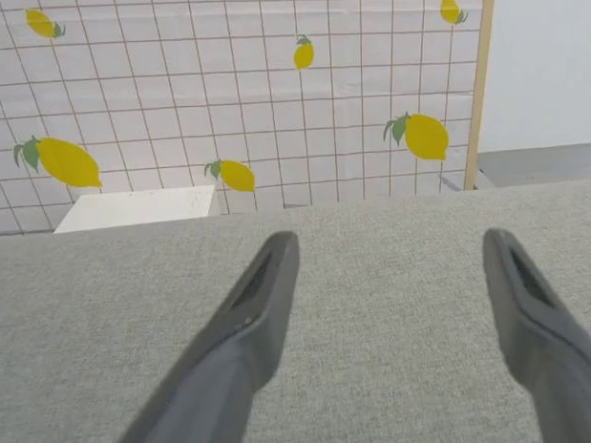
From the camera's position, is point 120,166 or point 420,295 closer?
point 420,295

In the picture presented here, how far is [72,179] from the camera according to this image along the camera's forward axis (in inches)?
33.75

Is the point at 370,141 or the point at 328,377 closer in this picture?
the point at 328,377

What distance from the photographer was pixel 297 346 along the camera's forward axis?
205mm

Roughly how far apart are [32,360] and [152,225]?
12.7cm

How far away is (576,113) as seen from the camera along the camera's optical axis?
101.2cm

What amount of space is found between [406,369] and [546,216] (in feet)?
0.56

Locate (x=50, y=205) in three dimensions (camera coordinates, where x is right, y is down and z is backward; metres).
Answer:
(-0.424, -0.028, -0.885)

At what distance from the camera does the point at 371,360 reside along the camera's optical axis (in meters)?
0.19

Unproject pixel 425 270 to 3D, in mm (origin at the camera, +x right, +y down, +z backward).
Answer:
(69, 26, -244)

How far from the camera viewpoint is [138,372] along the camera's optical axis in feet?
0.67

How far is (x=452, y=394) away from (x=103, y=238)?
0.793 feet

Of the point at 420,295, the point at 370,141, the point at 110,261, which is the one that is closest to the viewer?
the point at 420,295

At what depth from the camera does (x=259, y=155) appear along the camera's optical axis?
84.8 centimetres

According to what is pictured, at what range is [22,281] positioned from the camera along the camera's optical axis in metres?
0.28

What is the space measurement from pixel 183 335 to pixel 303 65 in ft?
2.06

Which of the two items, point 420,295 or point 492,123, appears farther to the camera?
point 492,123

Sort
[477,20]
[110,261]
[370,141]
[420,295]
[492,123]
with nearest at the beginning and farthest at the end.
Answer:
1. [420,295]
2. [110,261]
3. [477,20]
4. [370,141]
5. [492,123]

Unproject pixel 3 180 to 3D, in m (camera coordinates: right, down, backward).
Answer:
(-0.485, -0.069, -0.854)

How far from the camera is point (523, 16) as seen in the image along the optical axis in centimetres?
89.0

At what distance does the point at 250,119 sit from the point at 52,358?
25.16 inches

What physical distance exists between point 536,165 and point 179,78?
2.818ft

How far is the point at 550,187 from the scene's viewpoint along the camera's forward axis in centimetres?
32.9
